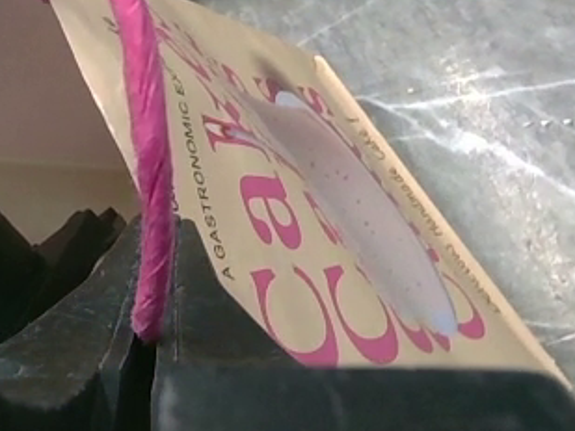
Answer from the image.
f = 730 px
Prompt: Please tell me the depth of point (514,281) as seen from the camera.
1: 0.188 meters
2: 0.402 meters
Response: 2

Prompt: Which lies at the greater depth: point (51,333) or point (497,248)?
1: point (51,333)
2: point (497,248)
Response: 2

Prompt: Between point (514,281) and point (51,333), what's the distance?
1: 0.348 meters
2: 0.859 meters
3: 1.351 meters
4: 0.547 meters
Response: 1

